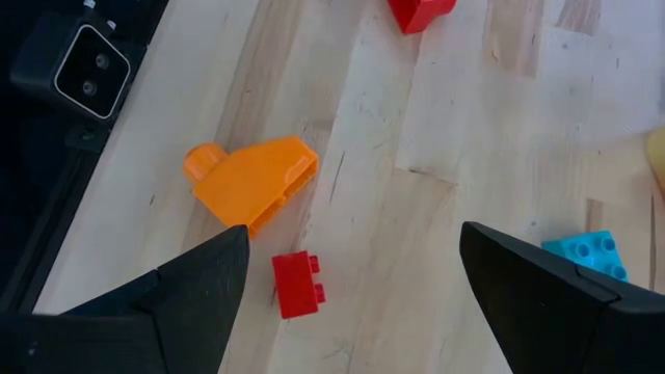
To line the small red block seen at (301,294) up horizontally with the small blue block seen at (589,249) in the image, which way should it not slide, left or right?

left

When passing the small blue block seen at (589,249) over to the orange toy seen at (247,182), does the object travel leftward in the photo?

yes

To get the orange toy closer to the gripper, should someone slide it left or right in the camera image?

right

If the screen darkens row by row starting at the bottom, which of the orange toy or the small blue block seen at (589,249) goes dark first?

the small blue block

